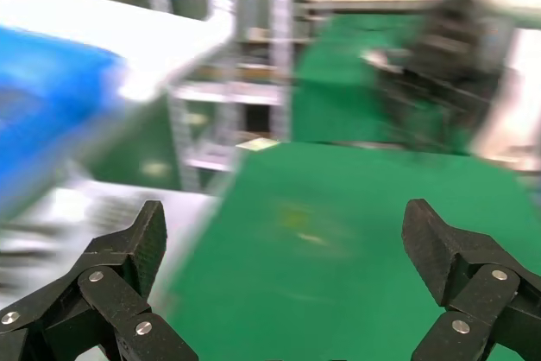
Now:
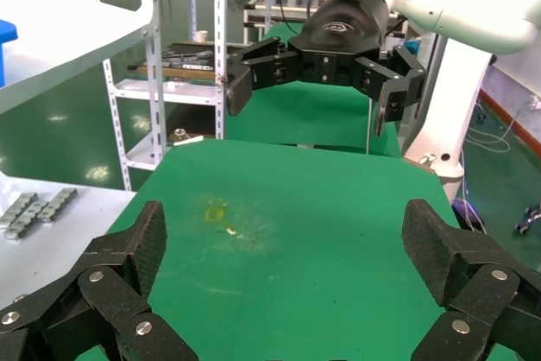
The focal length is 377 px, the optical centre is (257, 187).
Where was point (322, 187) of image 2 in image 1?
[399, 192]
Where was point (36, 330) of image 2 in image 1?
on the gripper
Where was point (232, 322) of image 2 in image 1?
[318, 333]
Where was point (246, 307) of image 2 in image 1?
[331, 318]
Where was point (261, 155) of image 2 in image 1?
[332, 158]
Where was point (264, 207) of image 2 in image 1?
[340, 213]
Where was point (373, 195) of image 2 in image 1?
[455, 200]
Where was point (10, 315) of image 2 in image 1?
on the gripper
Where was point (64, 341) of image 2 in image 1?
on the gripper
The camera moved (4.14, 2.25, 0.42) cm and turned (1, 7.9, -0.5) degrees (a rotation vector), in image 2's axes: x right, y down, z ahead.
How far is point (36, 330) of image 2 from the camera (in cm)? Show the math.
Match in image 1: it moves with the camera, so can't triangulate
Estimated depth ~ 9.2 cm
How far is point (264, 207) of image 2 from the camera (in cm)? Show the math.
Match in image 1: (340, 213)
Lens distortion: small
Corrected for the turn = (340, 213) rotated by (-1, -7.9, 0.5) degrees = (287, 220)
Disparity in x = 287 - 264 = 23 px
Pixels from centre = 287 - 257 = 30 px
Depth = (focal length * move right - pixels from centre * move ahead) / disparity = (377 * 4.14 - 30 * 0.42) / 23 = (1560.78 - 12.6) / 23 = 1548.18 / 23 = 67.3 cm
